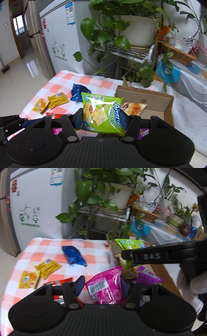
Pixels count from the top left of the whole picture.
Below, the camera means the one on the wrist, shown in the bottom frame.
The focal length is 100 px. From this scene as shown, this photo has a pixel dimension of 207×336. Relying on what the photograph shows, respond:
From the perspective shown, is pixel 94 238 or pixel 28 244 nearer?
pixel 28 244

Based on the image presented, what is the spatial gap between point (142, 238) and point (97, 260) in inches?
11.93

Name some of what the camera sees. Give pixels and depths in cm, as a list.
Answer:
- purple packet (148,276): 28.8 cm
- pink packet (106,286): 13.6 cm

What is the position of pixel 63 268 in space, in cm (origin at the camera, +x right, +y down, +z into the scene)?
(-14.0, 4.9, 32.1)

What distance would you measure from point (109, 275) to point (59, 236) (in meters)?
0.424

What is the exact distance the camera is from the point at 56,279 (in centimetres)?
28.0

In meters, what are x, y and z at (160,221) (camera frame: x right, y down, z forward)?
(0.457, -0.259, 0.626)

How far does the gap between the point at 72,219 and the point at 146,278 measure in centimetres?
48.3

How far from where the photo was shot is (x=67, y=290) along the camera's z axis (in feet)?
0.266

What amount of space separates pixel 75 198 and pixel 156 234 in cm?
48.7

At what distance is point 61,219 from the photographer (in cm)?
35.4

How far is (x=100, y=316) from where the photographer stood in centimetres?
5.0

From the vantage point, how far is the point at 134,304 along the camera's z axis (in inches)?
2.38

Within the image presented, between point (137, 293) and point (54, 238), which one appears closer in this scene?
point (137, 293)

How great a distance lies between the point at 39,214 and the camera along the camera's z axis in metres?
0.401

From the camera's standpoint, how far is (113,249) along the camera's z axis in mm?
373

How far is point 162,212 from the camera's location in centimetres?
59.2

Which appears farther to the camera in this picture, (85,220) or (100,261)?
(85,220)
